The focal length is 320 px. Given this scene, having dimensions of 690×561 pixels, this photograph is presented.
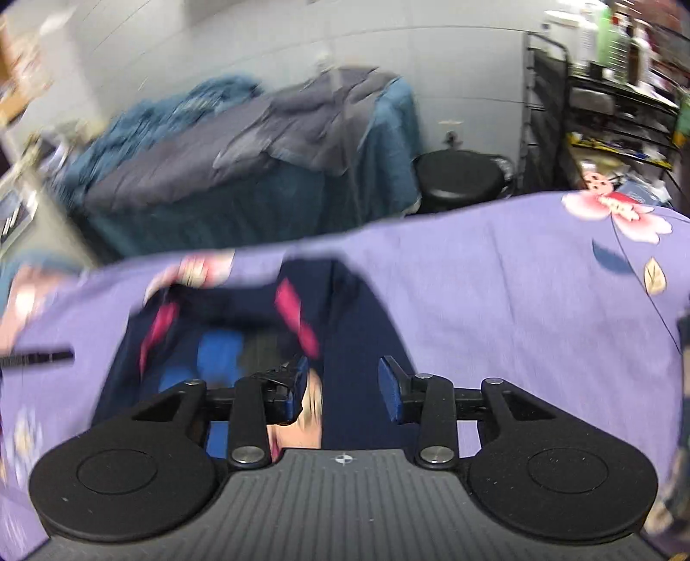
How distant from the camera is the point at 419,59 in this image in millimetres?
952

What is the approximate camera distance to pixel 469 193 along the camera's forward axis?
919 millimetres

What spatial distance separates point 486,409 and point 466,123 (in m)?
1.285

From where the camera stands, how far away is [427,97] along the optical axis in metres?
1.056

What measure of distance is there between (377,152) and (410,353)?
65.8 cm

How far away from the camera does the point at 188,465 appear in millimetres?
49

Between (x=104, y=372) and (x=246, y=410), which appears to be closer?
(x=246, y=410)

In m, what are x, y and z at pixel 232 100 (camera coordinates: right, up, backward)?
(-0.499, 0.802, -1.133)

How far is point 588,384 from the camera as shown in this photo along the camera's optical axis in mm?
203

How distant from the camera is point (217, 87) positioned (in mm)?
1141

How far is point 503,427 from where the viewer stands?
0.063 meters

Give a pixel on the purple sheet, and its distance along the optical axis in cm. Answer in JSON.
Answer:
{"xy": [518, 302], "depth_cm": 27.6}

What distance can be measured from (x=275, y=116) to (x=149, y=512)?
84.8 cm

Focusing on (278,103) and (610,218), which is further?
(278,103)

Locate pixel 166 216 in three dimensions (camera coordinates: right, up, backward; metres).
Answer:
(-0.552, 0.217, -0.838)

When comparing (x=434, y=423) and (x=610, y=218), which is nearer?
(x=434, y=423)

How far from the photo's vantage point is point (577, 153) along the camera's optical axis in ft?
1.948

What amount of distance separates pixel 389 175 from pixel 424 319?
64.3 cm
